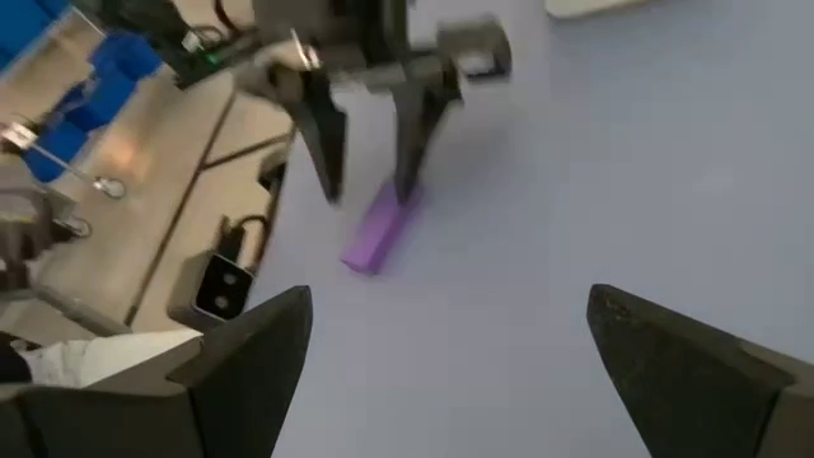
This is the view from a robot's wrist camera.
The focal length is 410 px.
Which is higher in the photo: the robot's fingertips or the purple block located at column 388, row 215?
The purple block located at column 388, row 215
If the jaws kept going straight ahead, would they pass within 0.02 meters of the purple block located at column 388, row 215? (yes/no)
No
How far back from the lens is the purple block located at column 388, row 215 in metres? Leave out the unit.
0.272
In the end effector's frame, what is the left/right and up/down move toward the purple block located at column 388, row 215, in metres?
0.023 to the left; 0.030 down
